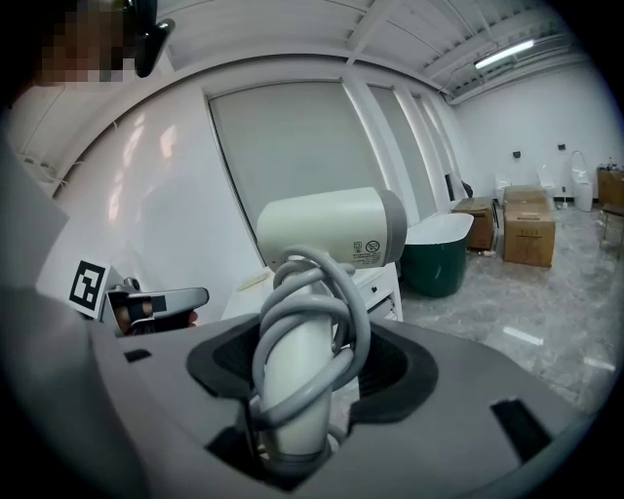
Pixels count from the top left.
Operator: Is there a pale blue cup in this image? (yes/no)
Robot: No.
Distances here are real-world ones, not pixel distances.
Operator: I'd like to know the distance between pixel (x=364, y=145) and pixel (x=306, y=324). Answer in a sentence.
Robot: The distance from pixel (x=364, y=145) to pixel (x=306, y=324) is 1.941 metres.
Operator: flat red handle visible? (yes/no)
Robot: No.
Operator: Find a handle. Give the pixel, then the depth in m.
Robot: (x=306, y=366), 0.069 metres
